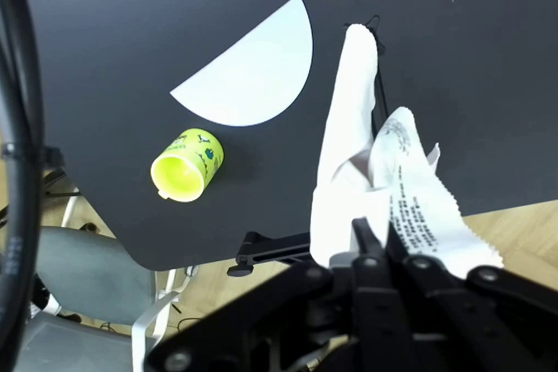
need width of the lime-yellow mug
3.4 in.
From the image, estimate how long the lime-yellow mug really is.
5.1 in.
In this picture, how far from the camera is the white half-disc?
24.0 in.
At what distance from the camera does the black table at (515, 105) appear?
22.4 in.
